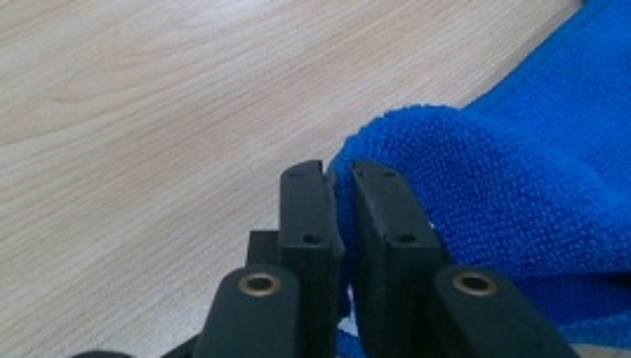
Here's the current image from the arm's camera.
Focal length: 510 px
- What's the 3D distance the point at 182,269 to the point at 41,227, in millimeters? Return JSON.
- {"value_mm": 47}
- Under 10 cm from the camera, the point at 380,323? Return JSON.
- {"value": true}
